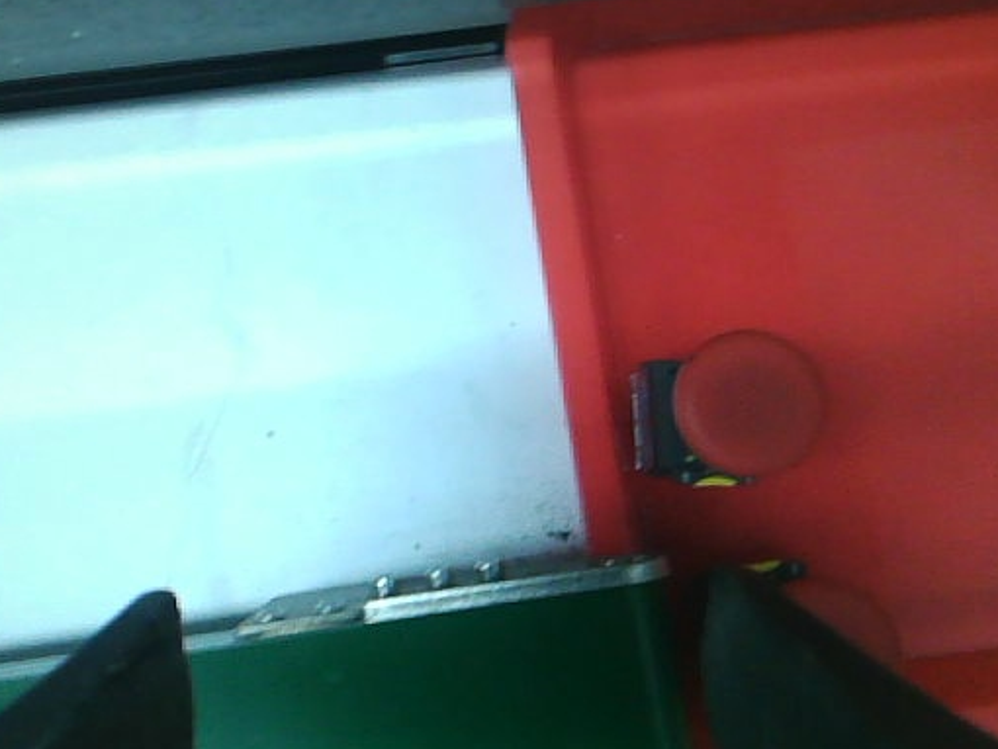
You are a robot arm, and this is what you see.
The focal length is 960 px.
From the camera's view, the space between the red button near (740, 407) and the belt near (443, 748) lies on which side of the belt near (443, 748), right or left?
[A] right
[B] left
A

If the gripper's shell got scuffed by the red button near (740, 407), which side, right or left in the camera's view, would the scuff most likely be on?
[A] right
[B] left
A

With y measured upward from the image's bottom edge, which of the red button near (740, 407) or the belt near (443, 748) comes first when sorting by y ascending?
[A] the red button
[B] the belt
B

